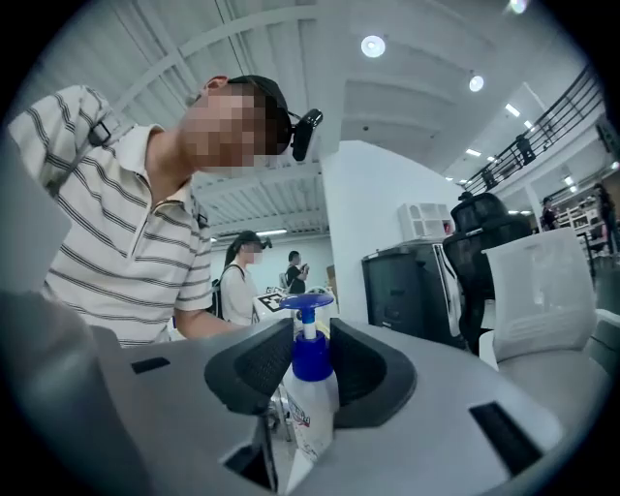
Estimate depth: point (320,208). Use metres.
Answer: 3.62 m.
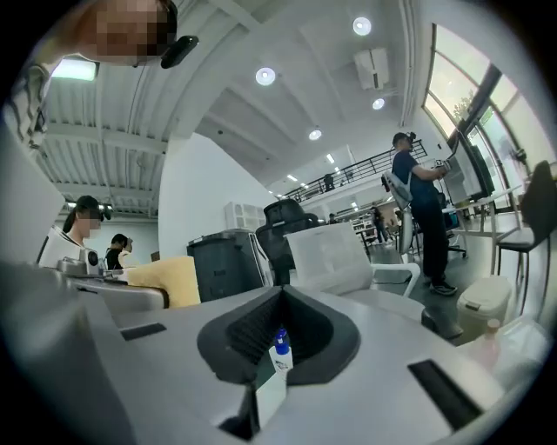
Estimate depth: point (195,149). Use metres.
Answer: 2.27 m.
